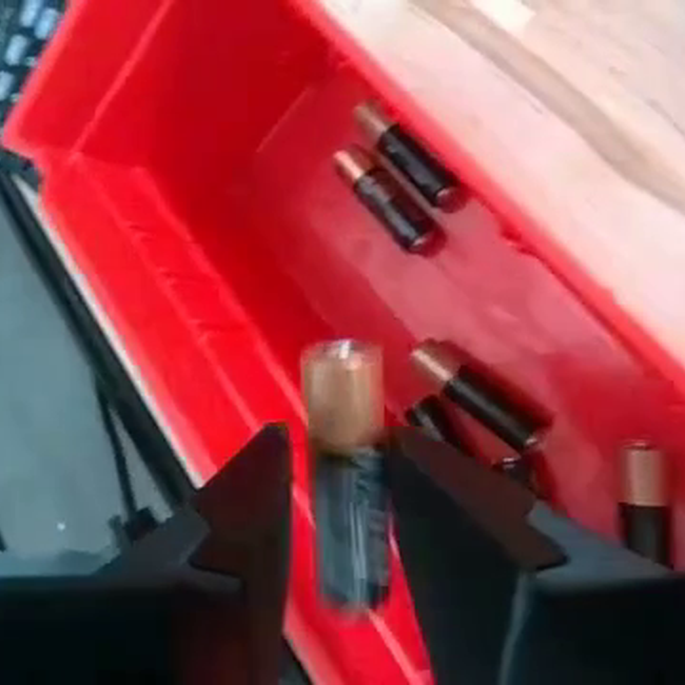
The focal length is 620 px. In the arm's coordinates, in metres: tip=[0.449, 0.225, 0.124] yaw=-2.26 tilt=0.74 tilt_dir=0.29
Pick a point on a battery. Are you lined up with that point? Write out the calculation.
Battery: at (339, 411)
Spot straight below the gripper: (350, 448)
Offset right in the picture ≈ 0.002 m
Offset up in the picture ≈ 0.007 m
Picture right, in the arm's axes = (cos(yaw), sin(yaw)) = (cos(-2.26), sin(-2.26)) = (-0.636, -0.772)
Picture up, in the arm's axes = (-sin(yaw), cos(yaw)) = (0.772, -0.636)
Move = offset right · picture right + offset up · picture up = 0.002 · (-0.636, -0.772) + 0.007 · (0.772, -0.636) = (0.004, -0.006) m
New position = tip + move = (0.449, 0.225) + (0.004, -0.006) = (0.453, 0.219) m
Distance to move = √(0.004² + (-0.006)²) = 0.007 m
Lined up (within 0.02 m)? 0.007 < 0.02, so yes
